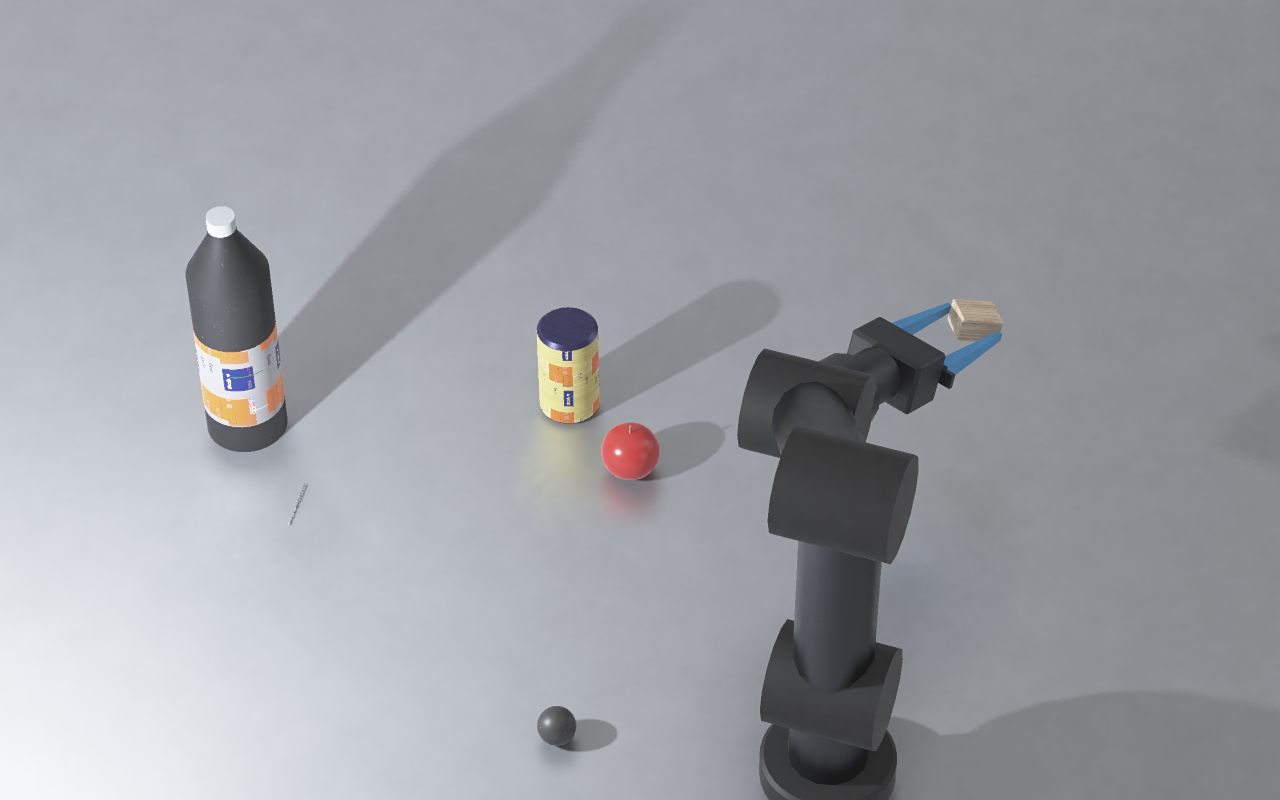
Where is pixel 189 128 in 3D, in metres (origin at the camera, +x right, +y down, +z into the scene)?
(-0.537, -0.324, 4.160)

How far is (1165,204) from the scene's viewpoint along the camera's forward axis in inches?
159.60

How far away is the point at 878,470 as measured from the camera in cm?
314.8

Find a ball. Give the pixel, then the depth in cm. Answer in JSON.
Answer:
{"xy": [556, 725], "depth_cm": 348.6}

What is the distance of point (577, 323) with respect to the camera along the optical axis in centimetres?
375.6

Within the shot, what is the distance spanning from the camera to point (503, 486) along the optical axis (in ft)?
12.329

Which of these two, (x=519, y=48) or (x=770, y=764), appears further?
(x=519, y=48)

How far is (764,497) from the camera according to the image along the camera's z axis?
12.281ft

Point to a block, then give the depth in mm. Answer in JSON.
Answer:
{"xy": [973, 319], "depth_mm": 3678}

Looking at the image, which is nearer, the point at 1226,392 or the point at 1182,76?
the point at 1226,392

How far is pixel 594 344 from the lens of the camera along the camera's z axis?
3.751 meters

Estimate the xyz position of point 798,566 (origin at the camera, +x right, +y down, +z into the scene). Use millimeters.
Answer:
(148, 155, 3251)

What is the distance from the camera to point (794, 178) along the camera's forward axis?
409.0 cm

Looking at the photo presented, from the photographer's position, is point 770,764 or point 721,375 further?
point 721,375

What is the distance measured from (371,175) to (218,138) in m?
0.197

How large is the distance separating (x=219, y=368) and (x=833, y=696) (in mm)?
799

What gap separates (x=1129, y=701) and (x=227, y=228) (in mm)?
1043

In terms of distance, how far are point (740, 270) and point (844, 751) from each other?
30.27 inches

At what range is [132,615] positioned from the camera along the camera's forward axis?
363.7 centimetres
